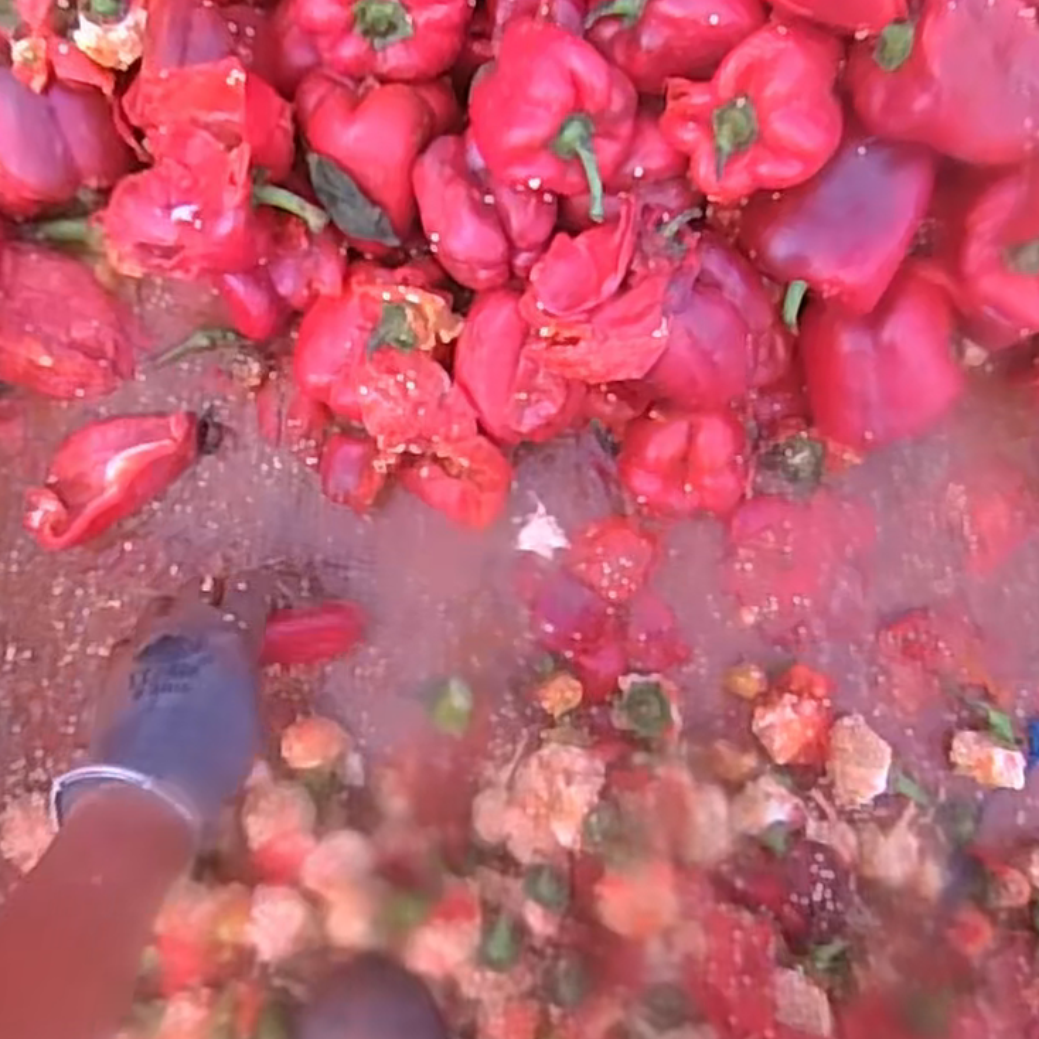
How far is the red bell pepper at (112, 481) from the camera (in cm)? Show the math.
Edge pixels: (25, 526), (195, 416)
True span ~ 12.0 cm
Span in the image = sqrt((195 - 25)**2 + (526 - 416)**2) = 202 px
Focal length ~ 980 px
Distance from the camera = focal length * true span / span in the image = 980 * 12.0 / 202 = 58.2 cm
